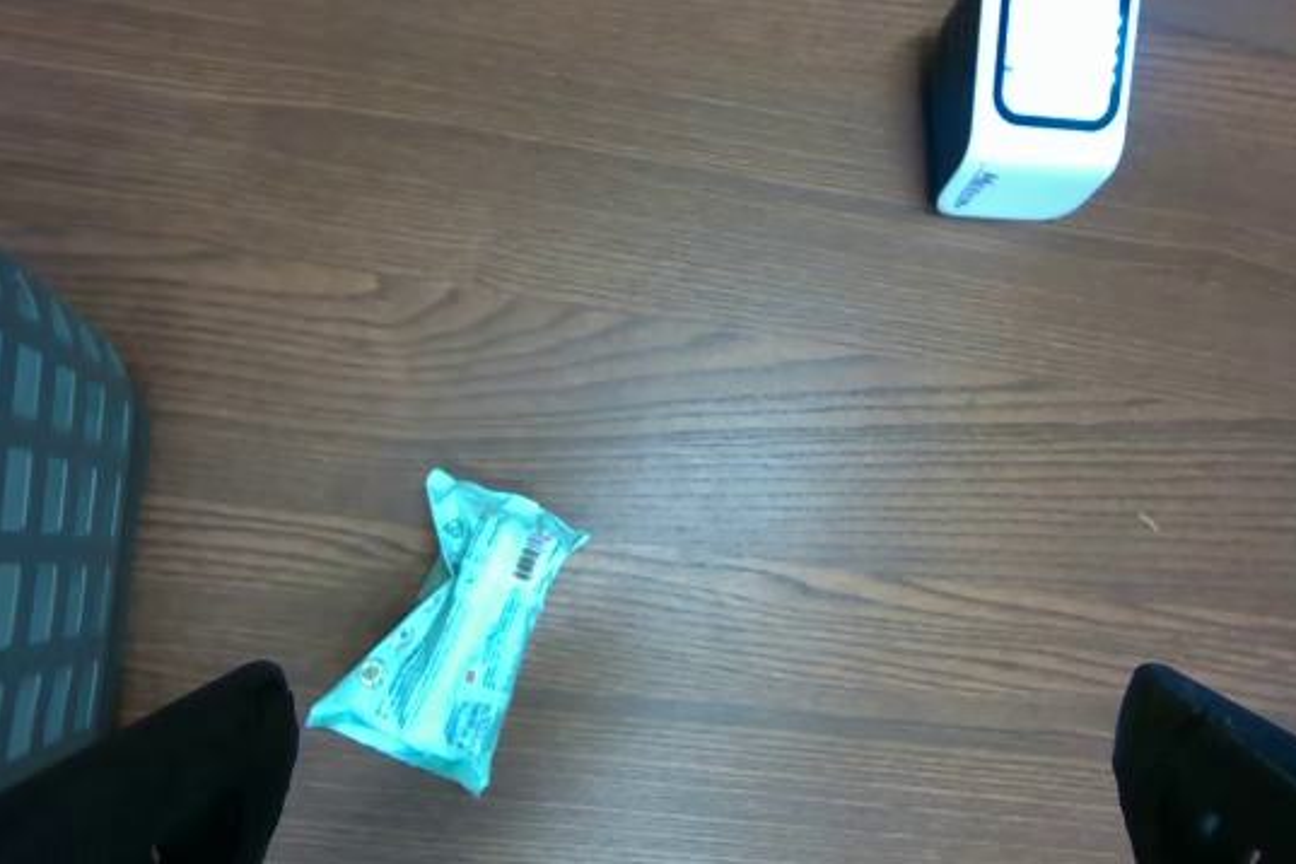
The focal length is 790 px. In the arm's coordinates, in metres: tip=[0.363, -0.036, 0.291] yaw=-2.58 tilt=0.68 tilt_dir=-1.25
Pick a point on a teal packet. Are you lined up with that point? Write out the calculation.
Teal packet: at (418, 703)
Going straight down, the gripper lands at: (575, 620)
Gap right in the image ≈ -0.067 m
Gap up in the image ≈ -0.035 m
Image right, in the arm's axes = (cos(yaw), sin(yaw)) = (cos(-2.58), sin(-2.58)) = (-0.846, -0.533)
Image up, in the arm's axes = (-sin(yaw), cos(yaw)) = (0.533, -0.846)
Move = gap right · image right + gap up · image up = -0.067 · (-0.846, -0.533) + (-0.035) · (0.533, -0.846) = (0.038, 0.065) m
Target = tip + move = (0.363, -0.036) + (0.038, 0.065) = (0.401, 0.029) m
Length of the move = √(0.038² + 0.065²) = 0.075 m
Lined up (within 0.02 m)? 0.075 ≥ 0.02, so no
